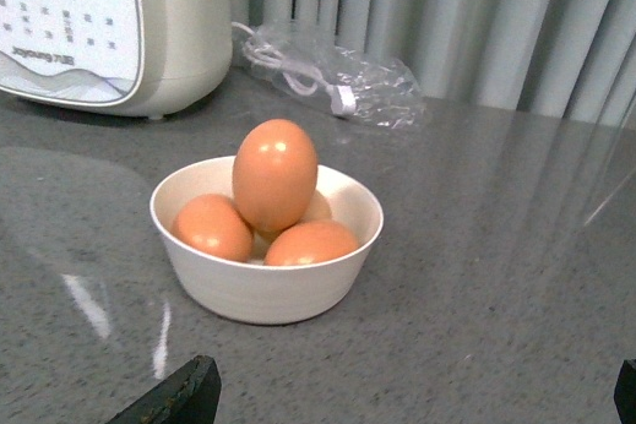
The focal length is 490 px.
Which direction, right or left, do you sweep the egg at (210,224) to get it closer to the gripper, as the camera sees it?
Right.
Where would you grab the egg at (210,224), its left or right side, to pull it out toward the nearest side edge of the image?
Left.
